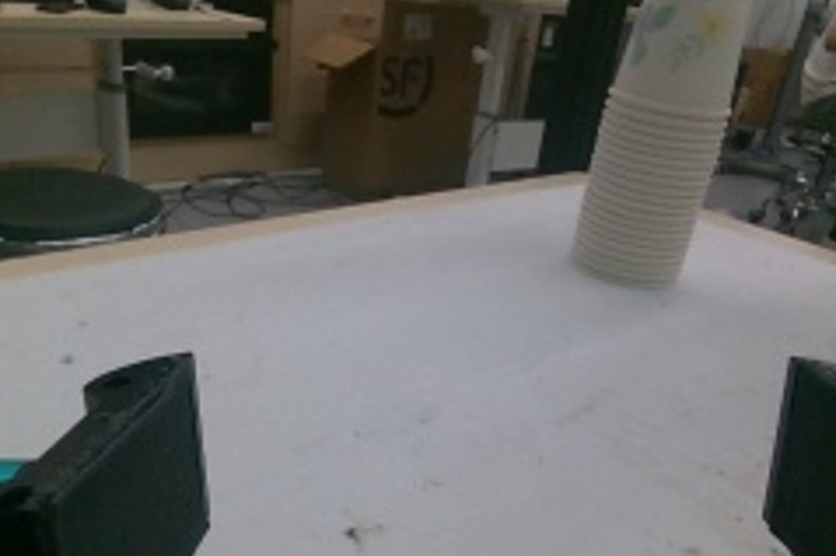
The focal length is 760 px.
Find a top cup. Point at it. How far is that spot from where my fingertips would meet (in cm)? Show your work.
Where the fingertips would meet: at (484, 441), depth ≈ 11.4 cm
Top cup: at (680, 64), depth ≈ 41.4 cm
Ahead = object depth − fingertip depth = 41.4 − 11.4 = 30.0 cm
Right of the fingertips ≈ 13.3 cm
Down from the fingertips ≈ -18.6 cm
Straight-line distance = √(ahead² + right² + down²) = √(30.0² + 13.3² + (-18.6)²) = 37.7 cm
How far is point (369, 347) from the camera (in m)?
0.36
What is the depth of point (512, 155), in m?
2.35
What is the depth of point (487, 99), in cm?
238.6
